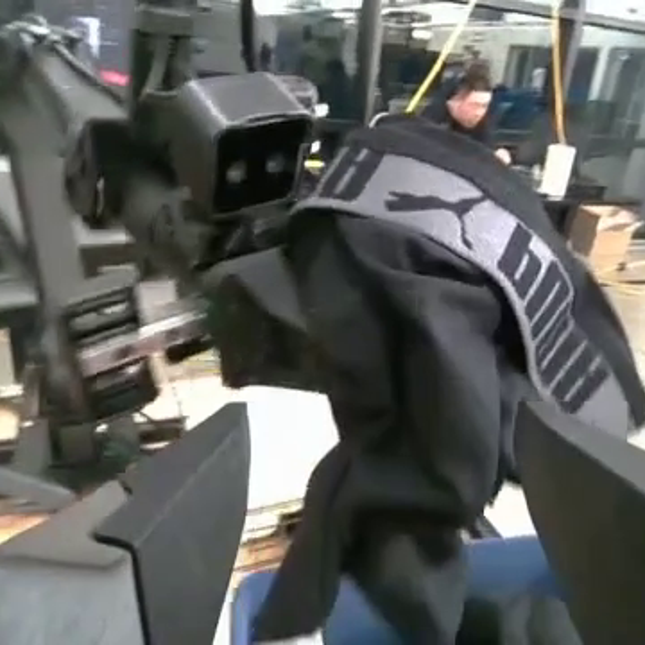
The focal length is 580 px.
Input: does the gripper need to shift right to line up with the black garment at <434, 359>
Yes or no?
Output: Yes.
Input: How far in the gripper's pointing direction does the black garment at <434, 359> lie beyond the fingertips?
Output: 6.4 cm.
